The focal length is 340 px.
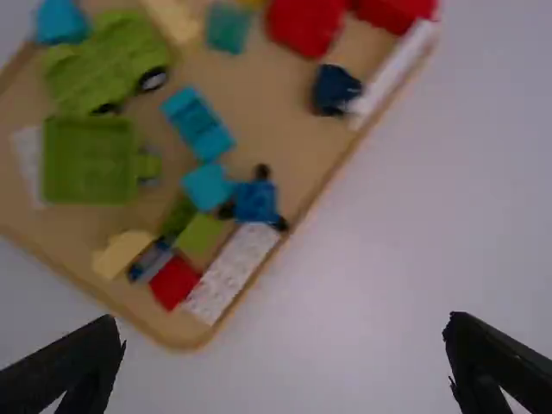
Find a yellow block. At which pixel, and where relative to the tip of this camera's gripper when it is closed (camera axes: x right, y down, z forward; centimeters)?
(123,252), offset (-12.3, -0.2, 16.2)

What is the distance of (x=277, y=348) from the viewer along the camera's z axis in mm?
303

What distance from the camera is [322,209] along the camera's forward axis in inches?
11.98

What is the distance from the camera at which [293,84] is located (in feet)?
0.970

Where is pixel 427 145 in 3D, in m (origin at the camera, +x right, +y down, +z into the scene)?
(0.134, -0.061, 0.313)

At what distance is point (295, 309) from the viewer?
30.3cm

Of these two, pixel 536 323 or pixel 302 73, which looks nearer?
pixel 302 73

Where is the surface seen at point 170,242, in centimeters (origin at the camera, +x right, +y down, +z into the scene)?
(-9.3, 2.7, 27.7)

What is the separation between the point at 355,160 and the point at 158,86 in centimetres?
18.2

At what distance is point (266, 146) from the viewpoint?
0.295m

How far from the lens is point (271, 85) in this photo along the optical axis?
29.4 cm

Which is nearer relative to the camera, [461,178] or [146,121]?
[146,121]

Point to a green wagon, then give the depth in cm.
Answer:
(89,165), 24.8 cm

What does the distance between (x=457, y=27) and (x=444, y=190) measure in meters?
0.154

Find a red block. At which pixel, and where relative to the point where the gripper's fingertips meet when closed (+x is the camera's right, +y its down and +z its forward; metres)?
(174, 281), offset (-0.088, 0.023, 0.175)

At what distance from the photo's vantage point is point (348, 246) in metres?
0.307

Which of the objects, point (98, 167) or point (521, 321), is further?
point (521, 321)

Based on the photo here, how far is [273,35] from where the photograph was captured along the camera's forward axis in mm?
283

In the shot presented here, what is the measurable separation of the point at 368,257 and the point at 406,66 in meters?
0.165

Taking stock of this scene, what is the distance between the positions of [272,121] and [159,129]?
0.098m
